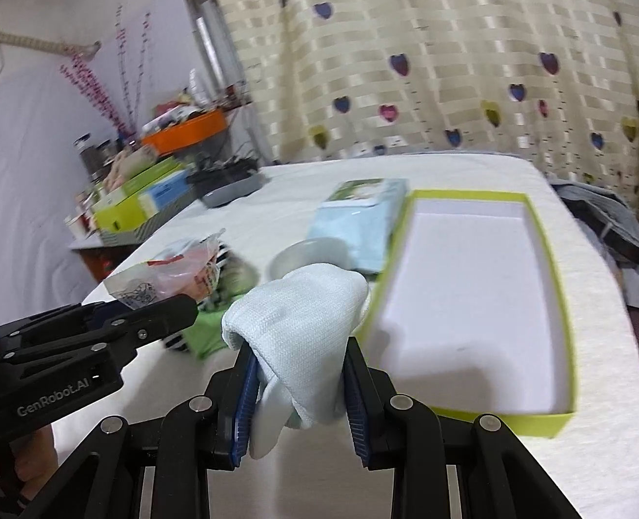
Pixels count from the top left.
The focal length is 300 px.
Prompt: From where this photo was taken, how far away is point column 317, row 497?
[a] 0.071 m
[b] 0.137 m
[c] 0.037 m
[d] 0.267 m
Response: [b] 0.137 m

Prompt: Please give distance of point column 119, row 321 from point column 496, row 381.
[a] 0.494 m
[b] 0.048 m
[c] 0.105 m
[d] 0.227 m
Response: [d] 0.227 m

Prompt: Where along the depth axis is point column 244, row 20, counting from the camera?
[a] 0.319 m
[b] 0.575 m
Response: [b] 0.575 m

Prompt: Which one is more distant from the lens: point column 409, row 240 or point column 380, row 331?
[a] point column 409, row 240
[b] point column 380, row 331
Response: [a] point column 409, row 240

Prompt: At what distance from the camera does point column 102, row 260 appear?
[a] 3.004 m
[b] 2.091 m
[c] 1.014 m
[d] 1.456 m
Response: [c] 1.014 m

